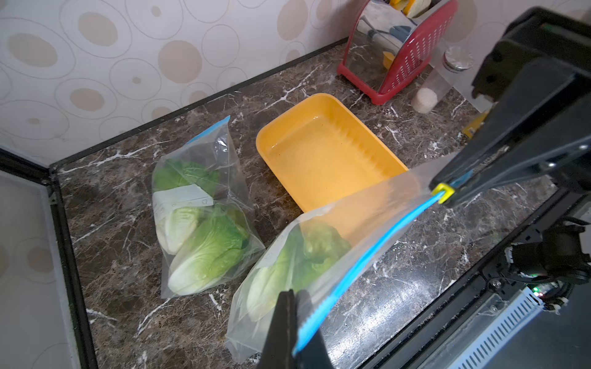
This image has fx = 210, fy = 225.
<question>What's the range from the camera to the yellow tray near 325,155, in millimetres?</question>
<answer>552 mm</answer>
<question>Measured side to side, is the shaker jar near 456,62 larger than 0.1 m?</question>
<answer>no</answer>
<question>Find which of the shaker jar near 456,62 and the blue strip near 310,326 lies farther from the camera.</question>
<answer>the shaker jar</answer>
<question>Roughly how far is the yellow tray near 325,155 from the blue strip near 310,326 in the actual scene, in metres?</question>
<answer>0.501 m</answer>
